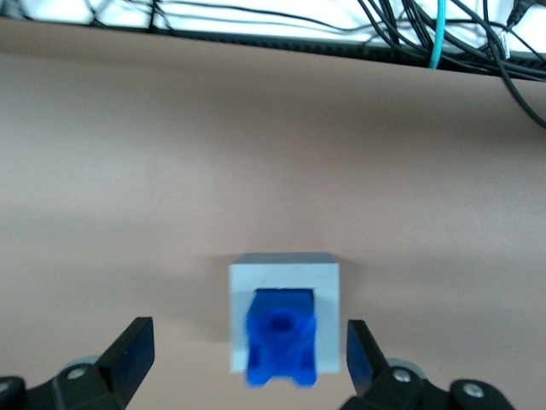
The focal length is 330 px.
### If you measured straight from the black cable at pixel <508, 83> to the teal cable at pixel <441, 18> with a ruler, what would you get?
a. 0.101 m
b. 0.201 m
a.

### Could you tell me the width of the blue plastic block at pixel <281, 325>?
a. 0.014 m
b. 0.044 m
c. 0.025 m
b.

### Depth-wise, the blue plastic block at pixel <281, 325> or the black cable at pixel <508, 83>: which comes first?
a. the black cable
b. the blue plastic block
b.

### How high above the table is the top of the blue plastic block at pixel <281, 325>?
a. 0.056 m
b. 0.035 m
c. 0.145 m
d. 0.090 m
c.

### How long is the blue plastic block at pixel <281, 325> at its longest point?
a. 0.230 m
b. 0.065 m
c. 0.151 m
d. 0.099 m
b.

